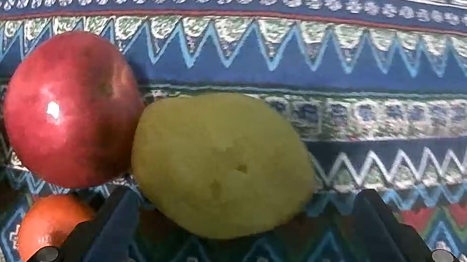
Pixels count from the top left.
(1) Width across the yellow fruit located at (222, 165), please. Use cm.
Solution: About 7 cm.
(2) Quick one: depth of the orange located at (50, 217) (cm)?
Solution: About 11 cm.
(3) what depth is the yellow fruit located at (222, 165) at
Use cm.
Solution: About 11 cm.
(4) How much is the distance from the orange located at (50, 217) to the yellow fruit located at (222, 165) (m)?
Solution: About 0.08 m.
